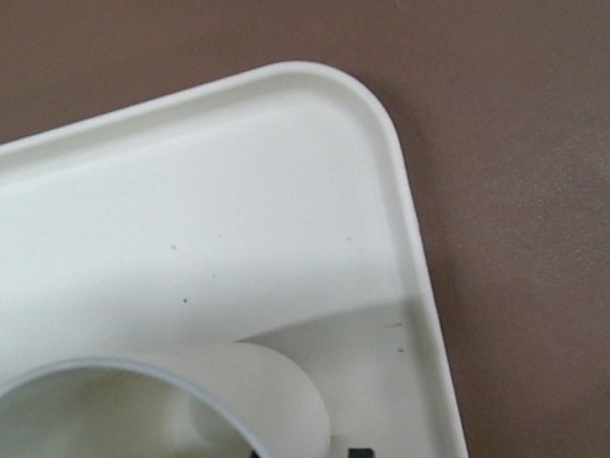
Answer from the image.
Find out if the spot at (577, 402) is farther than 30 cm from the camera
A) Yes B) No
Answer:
B
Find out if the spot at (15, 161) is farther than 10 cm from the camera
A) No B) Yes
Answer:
B
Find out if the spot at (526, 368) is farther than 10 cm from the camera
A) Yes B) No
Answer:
A
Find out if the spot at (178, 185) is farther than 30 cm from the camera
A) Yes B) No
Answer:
B
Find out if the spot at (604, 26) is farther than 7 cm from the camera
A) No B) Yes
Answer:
B
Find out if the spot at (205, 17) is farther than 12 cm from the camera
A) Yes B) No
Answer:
A
